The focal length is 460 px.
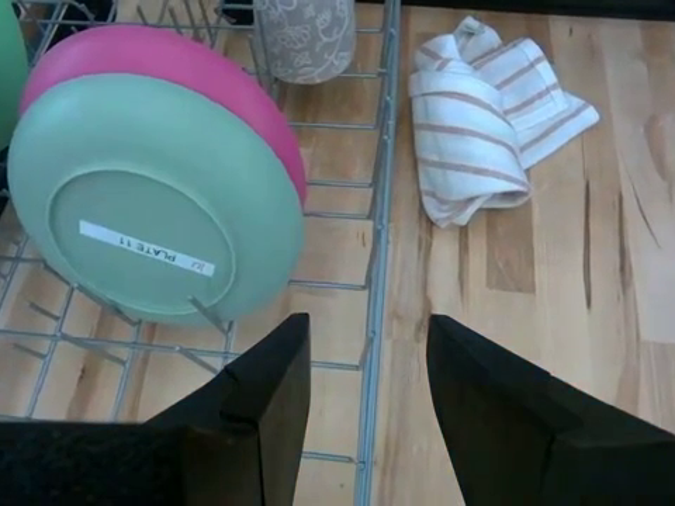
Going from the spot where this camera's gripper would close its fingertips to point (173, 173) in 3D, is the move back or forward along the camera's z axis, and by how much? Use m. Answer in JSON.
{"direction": "forward", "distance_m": 0.128}

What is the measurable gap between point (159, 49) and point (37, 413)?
32.9 cm

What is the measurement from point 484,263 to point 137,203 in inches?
12.25

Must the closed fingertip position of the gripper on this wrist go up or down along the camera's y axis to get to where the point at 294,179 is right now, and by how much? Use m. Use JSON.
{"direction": "up", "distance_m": 0.065}

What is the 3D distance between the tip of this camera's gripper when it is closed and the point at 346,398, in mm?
293

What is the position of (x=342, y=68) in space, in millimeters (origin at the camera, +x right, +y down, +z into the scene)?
(4, -188, 464)

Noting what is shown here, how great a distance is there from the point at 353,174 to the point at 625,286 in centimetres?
27.2

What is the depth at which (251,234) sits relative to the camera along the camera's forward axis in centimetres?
26.3

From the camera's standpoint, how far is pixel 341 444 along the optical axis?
369 mm

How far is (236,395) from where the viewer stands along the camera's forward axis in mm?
65

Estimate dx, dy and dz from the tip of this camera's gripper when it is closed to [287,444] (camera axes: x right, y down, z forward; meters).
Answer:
(-0.013, 0.015, -0.028)

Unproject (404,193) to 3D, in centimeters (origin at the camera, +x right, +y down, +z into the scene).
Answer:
(6.6, -6.0, 46.3)

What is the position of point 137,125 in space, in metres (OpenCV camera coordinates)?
(-0.104, -0.066, 0.229)

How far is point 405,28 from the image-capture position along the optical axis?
0.553 metres

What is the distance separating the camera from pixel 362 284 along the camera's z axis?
42.5 cm

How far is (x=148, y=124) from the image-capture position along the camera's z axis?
229 millimetres

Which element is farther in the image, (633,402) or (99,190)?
(633,402)

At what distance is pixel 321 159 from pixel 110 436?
0.459 meters

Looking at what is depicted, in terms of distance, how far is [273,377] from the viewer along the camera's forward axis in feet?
0.236

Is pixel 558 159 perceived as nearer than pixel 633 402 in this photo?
No

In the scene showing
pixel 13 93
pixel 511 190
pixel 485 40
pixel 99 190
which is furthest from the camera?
pixel 485 40

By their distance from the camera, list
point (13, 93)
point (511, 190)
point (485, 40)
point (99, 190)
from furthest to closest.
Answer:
point (485, 40) > point (511, 190) > point (13, 93) > point (99, 190)

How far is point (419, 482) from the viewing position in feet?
1.173

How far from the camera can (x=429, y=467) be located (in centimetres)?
36.2

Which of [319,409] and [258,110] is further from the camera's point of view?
[319,409]

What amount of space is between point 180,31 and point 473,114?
36.3cm

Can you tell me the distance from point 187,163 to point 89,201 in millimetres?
69
